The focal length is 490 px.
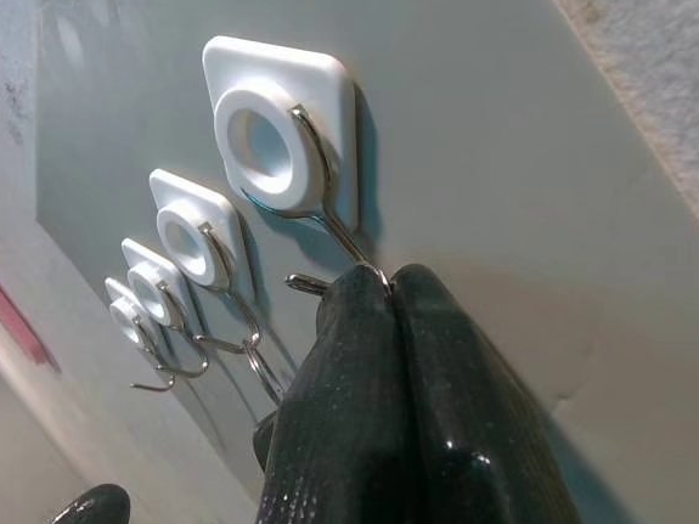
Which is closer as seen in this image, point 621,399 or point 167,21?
point 621,399

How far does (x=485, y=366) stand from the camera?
7.0 centimetres

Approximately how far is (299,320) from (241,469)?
17.9cm

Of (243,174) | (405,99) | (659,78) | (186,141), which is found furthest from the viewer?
(186,141)

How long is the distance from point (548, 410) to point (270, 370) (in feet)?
0.36

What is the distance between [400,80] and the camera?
8.6cm

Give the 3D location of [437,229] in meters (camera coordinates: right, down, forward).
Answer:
(0.017, -0.006, 0.097)

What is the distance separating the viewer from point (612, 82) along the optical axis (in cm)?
6.7

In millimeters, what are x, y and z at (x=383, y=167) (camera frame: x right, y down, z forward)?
(7, -19, 99)

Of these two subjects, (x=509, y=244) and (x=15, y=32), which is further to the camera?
(x=15, y=32)

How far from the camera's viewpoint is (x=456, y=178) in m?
0.09

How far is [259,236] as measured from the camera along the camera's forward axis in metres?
0.14

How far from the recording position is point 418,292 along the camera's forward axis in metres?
0.09

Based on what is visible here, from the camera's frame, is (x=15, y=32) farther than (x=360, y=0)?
Yes

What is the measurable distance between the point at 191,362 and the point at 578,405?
0.644 ft

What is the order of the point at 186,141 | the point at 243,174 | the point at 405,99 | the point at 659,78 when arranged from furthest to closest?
the point at 186,141 > the point at 243,174 > the point at 405,99 > the point at 659,78

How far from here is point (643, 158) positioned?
6.9cm

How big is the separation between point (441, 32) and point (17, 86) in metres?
0.22

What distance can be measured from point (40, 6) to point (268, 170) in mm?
118

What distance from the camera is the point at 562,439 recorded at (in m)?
0.10

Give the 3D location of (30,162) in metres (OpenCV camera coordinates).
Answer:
(-0.173, -0.054, 0.269)

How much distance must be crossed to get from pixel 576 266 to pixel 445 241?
0.97 inches

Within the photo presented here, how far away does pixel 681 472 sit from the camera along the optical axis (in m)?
0.09
